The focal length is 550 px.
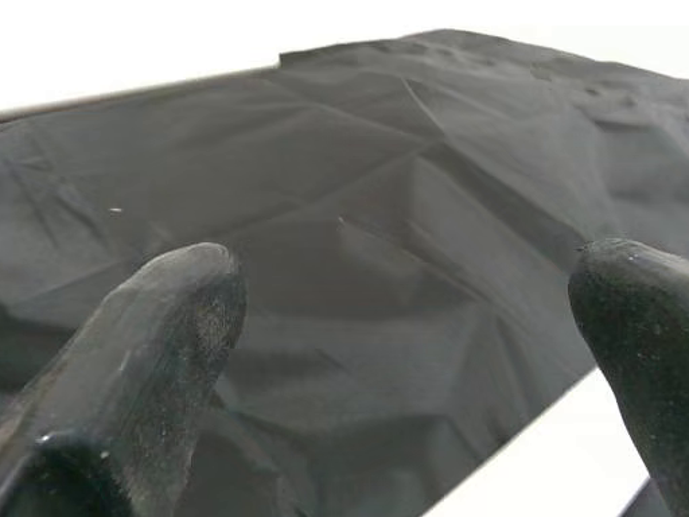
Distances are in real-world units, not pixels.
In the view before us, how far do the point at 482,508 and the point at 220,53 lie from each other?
53.3 cm

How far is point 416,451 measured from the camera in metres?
0.18

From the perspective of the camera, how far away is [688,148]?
1.311ft

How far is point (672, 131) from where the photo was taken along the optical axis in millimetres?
429

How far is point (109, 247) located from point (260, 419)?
0.14 metres

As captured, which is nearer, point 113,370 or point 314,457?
point 113,370

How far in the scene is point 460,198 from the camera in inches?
12.51

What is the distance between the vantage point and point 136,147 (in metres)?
0.40

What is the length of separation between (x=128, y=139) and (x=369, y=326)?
0.918ft

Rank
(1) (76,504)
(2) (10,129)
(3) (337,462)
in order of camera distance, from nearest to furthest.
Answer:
(1) (76,504), (3) (337,462), (2) (10,129)

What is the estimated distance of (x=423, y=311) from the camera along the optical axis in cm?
23.6

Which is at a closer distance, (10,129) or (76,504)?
(76,504)

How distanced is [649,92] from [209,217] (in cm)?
45.3

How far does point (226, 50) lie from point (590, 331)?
1.841 ft

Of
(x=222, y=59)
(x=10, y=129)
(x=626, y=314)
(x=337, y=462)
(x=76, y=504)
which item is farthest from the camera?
(x=222, y=59)

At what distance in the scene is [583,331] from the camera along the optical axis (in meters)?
0.10

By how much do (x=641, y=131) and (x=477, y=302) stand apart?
28.7cm

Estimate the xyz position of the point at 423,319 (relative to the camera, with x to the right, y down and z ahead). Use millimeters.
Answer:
(34, 26, 231)

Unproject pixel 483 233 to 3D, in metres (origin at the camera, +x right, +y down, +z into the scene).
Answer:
(0.075, -0.013, 0.287)

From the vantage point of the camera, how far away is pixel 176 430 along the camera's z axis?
73 millimetres

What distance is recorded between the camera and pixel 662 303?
7.3cm

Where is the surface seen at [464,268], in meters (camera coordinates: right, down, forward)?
(0.059, 0.005, 0.262)

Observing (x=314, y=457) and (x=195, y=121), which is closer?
(x=314, y=457)
